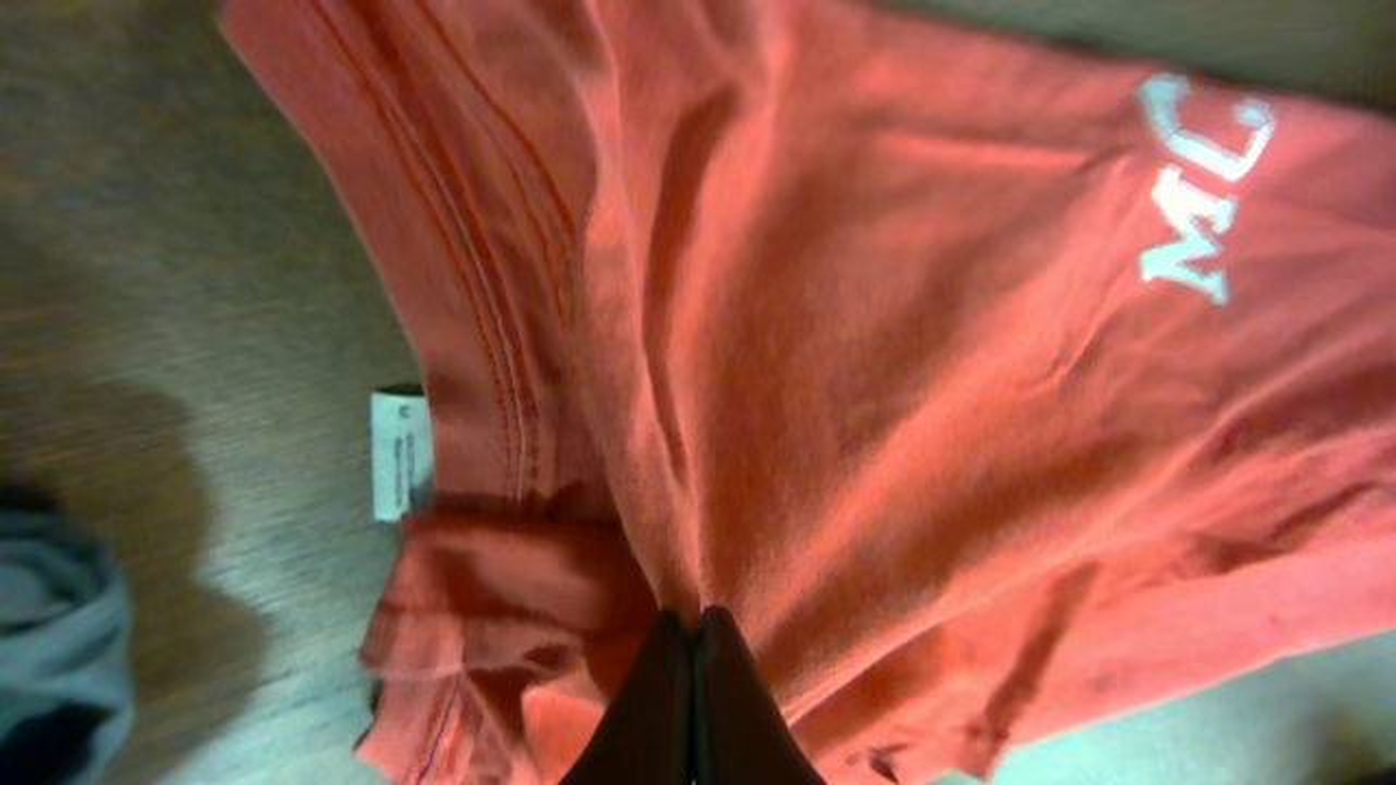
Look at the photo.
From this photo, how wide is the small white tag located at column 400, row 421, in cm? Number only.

1.3

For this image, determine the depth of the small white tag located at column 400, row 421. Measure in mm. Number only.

159

